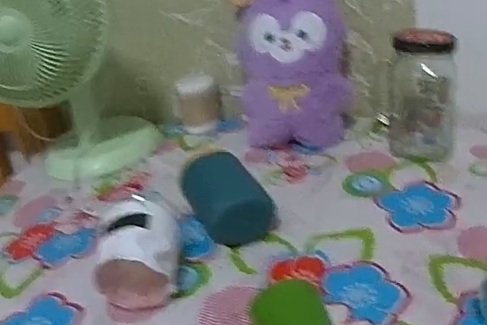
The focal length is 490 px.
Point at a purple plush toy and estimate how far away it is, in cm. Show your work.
Location: (296, 94)
Edge pixels: (242, 66), (341, 56)
Size in pixels = sqrt((341 - 242)^2 + (66 - 56)^2) = 100 px
True size: about 12.2 cm
Distance from the camera = focal length * true size / size in pixels = 490 * 12.2 / 100 = 59.8 cm
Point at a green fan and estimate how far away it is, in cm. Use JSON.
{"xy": [24, 16], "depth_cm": 44.1}
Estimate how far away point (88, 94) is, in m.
0.600
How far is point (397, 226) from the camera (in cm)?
43.9
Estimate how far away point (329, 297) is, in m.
0.367
